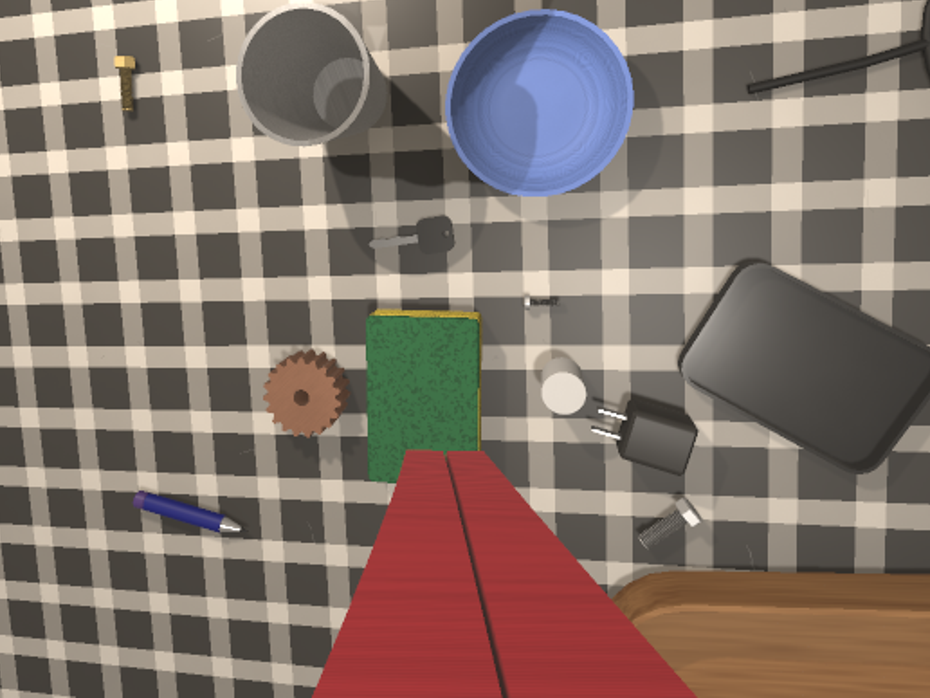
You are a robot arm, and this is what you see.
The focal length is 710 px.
the bowl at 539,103 approach depth from the jaw tips - 12.3 in
EE-frame vertical error the bowl - up: 3.0 in
forward gripper travel left to the charger - 10.4 in
closer_to_gripper the gear or the cylinder - the cylinder
the cup lateral side relative to the gripper - left
shift to point the fingers at the point at 723,51 - right: 7.0 in and up: 4.1 in
the point at 491,320 along-axis offset from the jaw tips - 12.4 in
required lateral move for the charger - right
